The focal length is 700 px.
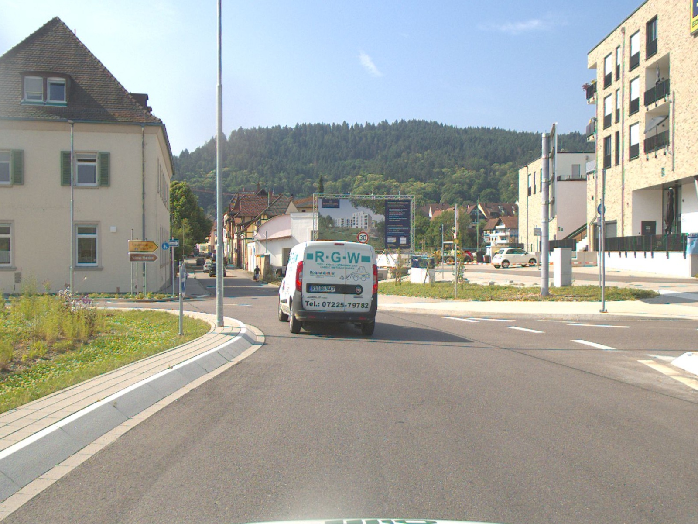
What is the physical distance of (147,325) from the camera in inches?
651

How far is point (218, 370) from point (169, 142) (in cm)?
3508

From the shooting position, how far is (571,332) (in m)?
15.8

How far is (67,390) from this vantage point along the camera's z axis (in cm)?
703

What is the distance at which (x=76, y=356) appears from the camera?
10.5 m

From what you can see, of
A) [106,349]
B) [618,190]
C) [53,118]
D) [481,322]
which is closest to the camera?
[106,349]

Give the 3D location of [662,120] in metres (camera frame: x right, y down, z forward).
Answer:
(20.34, -8.72, 45.77)

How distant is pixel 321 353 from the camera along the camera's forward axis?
11.3 meters

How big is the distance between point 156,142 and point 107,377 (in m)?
31.5

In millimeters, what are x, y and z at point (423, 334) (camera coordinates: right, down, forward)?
(1617, 1494, 15288)

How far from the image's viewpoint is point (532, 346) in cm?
1348

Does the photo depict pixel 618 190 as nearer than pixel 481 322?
No

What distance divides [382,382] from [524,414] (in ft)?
7.10

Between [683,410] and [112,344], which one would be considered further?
[112,344]

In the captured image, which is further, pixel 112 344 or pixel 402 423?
pixel 112 344

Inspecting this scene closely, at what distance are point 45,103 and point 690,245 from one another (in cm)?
3343

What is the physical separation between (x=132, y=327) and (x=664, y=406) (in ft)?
38.7

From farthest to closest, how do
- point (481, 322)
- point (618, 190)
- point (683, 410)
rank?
point (618, 190)
point (481, 322)
point (683, 410)

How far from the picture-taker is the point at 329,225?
4470 centimetres

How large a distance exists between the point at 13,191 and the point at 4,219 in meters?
1.44

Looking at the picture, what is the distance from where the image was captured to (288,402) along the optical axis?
24.3 ft

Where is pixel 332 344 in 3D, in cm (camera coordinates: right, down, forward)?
(-31, 149, 1340)

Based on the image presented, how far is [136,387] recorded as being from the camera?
7248 mm
